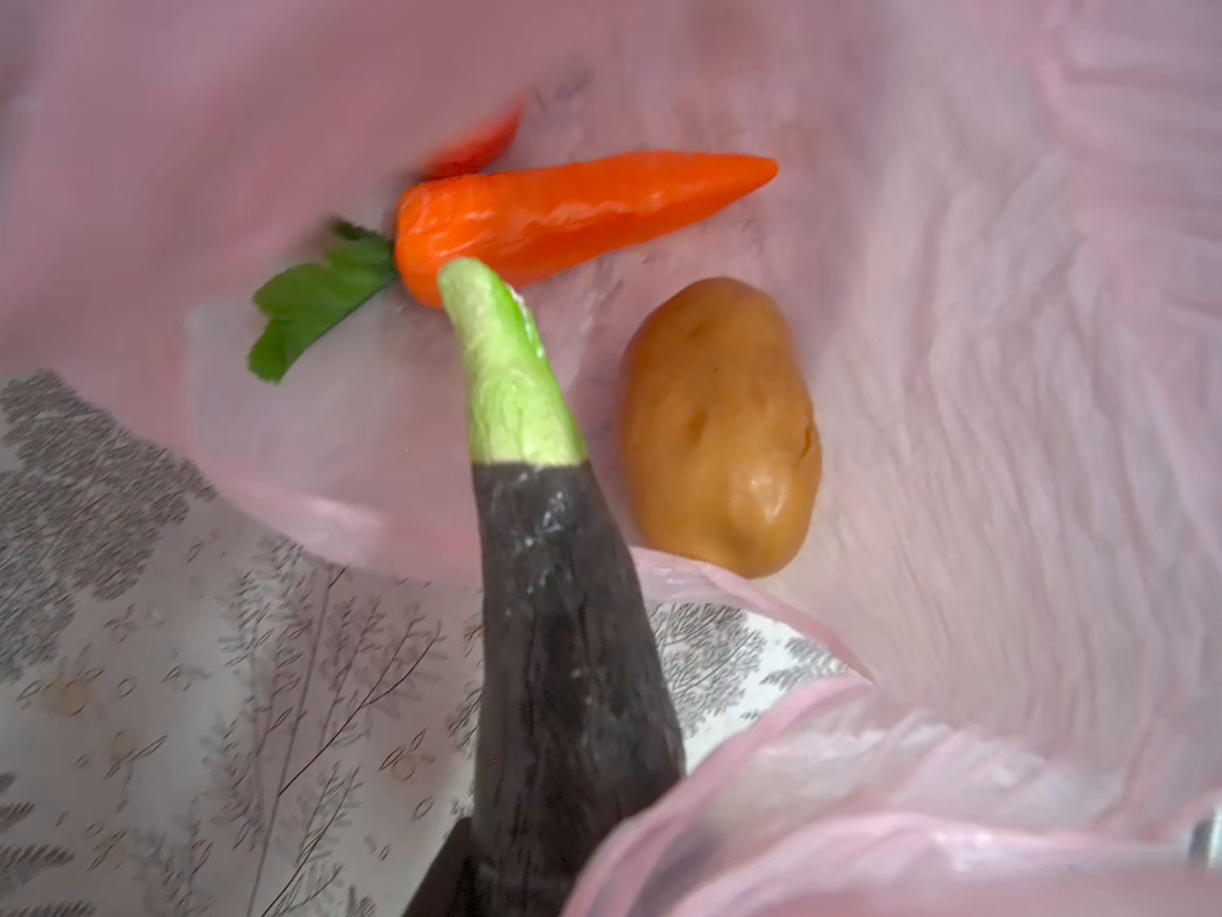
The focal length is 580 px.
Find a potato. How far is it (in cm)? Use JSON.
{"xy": [721, 442], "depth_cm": 17.3}
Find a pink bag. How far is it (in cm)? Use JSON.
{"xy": [1089, 237], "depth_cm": 22.5}
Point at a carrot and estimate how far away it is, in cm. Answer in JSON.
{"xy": [542, 219], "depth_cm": 19.9}
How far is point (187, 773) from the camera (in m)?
0.200
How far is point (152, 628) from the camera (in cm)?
20.7
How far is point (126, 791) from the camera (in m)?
0.199
